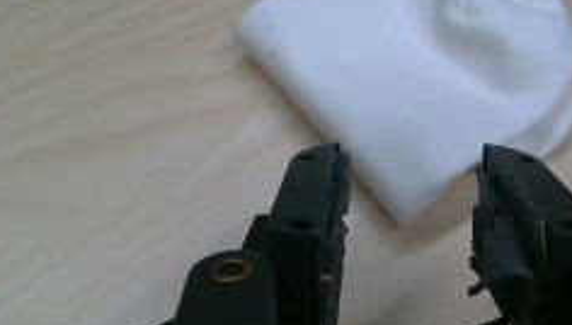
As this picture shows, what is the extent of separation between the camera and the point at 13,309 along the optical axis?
0.137m

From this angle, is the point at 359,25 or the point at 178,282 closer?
the point at 178,282

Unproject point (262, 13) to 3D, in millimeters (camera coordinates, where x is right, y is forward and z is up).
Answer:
(-7, 166, 46)

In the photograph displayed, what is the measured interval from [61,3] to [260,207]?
105mm

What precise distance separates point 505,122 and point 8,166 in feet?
0.458

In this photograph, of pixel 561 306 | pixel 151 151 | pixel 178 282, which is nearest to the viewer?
pixel 561 306

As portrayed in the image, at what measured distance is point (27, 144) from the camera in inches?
6.36

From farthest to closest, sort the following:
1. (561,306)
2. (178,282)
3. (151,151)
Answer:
(151,151) → (178,282) → (561,306)

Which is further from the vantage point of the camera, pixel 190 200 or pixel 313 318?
pixel 190 200

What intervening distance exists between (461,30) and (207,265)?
0.115 metres

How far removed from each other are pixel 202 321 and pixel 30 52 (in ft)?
0.486

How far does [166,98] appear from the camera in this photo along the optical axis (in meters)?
0.168

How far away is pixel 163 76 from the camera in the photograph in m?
0.173

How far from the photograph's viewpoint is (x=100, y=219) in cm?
14.8

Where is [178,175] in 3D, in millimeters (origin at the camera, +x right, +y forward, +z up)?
(-29, 154, -4)

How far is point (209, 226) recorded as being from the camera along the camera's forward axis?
0.145m

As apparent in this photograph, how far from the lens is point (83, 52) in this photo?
18.0 cm

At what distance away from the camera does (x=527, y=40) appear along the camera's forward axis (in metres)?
0.150

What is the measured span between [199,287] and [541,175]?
0.055m

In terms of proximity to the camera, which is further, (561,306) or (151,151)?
(151,151)

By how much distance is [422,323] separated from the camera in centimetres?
12.7

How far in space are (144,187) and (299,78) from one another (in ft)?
0.174

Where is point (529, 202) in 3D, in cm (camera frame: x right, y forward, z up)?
(3.6, 7.3, -0.6)
